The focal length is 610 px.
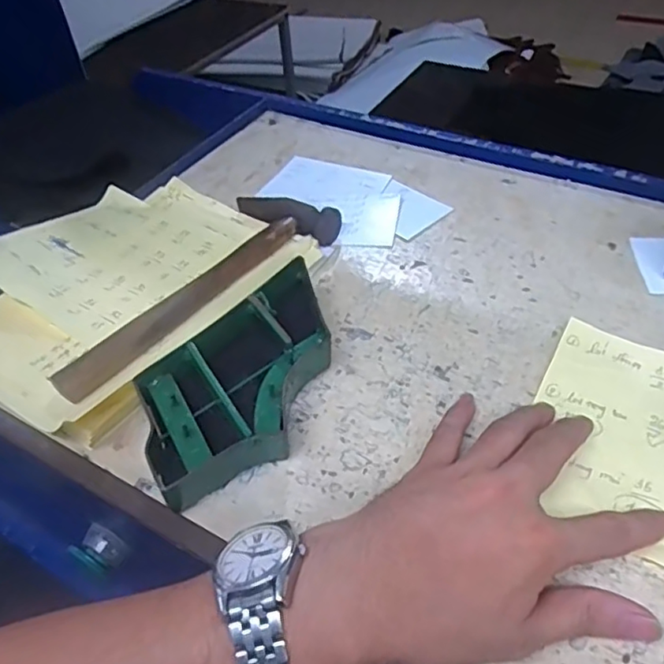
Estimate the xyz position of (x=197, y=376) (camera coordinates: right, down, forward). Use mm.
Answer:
(-82, 27, 371)

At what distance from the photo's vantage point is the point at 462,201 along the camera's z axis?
1.756ft

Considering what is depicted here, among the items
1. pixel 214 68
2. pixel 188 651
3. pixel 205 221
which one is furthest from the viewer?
pixel 214 68

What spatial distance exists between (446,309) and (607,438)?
0.458ft

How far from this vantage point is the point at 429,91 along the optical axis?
1912 mm

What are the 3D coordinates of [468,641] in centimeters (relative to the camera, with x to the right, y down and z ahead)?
(5.7, 13.0, 25.5)

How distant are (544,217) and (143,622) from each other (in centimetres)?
42.4

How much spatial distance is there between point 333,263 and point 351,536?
26.4 cm

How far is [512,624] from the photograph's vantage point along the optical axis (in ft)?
0.845

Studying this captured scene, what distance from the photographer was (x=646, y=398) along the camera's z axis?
1.224 ft

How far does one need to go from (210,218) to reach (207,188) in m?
0.063

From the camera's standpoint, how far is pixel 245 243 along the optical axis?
47.8cm

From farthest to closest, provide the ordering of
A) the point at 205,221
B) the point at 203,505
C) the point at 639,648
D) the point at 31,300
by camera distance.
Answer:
the point at 205,221
the point at 31,300
the point at 203,505
the point at 639,648

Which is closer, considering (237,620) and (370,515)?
(237,620)

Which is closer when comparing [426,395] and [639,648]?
[639,648]

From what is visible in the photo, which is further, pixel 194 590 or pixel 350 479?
pixel 350 479

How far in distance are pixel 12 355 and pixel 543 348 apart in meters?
0.359

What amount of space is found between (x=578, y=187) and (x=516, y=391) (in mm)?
250

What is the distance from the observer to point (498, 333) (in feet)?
1.383

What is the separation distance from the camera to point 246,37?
2270 millimetres

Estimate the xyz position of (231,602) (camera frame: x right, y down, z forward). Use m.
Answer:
(-0.041, 0.110, 0.246)

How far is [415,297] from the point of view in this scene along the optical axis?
45.1 centimetres

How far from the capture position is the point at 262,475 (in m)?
0.353
